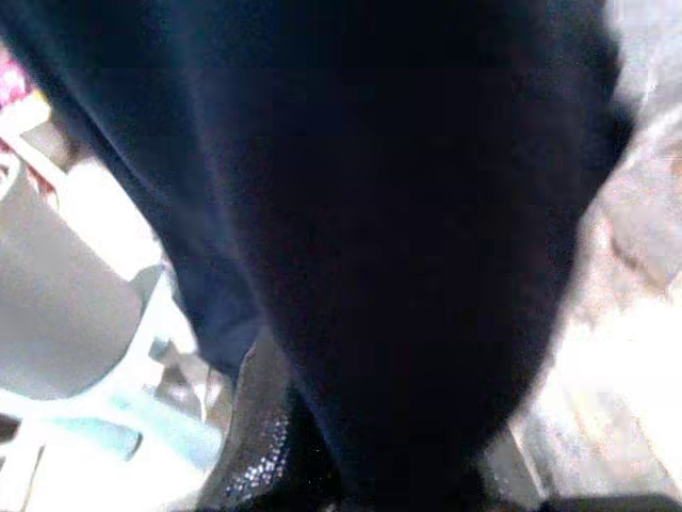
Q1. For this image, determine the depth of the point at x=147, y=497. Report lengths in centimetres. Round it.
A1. approximately 89cm

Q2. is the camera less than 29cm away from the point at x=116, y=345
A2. no

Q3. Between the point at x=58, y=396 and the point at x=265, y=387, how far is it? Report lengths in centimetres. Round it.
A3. approximately 86cm

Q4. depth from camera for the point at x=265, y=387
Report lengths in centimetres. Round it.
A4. approximately 6cm

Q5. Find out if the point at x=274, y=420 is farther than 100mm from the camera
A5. no

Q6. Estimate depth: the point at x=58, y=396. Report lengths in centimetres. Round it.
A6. approximately 74cm

